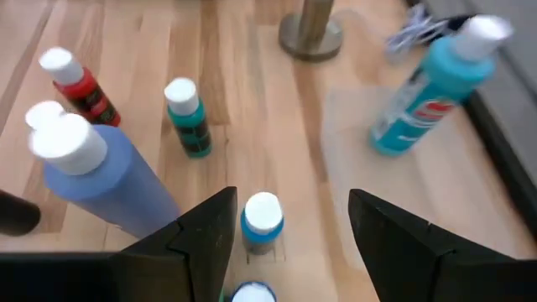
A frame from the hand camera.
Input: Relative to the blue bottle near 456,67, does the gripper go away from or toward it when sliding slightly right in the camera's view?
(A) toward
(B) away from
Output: A
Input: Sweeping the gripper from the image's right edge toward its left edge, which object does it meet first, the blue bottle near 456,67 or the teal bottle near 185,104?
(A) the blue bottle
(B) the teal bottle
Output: A
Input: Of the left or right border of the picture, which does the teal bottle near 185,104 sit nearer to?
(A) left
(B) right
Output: A
